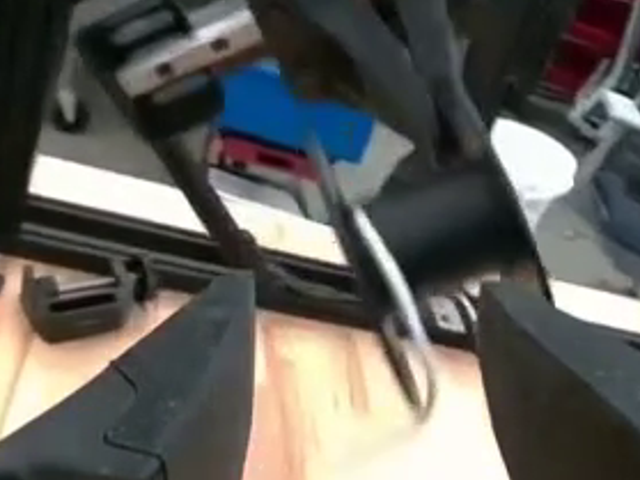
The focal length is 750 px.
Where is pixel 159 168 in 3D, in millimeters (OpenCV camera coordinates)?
(-520, -232, 2383)

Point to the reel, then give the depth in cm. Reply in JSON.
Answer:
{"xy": [448, 223], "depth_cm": 14.9}

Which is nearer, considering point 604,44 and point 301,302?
point 301,302

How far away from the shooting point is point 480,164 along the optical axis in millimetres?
154

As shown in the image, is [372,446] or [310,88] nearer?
[310,88]

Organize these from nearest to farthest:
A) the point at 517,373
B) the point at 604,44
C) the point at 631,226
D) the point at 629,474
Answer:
the point at 629,474 < the point at 517,373 < the point at 631,226 < the point at 604,44

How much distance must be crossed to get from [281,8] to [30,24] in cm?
35.3

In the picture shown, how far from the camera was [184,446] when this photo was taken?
0.065 meters

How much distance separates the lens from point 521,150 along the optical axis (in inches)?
73.14

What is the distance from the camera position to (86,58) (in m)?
0.238

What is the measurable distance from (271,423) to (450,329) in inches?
9.07

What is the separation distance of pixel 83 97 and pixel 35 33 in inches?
86.81

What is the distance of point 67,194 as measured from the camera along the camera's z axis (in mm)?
691

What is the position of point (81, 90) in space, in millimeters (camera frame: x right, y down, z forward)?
(-839, -524, 2556)

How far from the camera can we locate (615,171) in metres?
2.404

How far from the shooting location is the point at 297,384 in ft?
1.938

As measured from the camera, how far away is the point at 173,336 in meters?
0.082

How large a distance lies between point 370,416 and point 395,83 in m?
0.429

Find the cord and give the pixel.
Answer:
(402, 336)
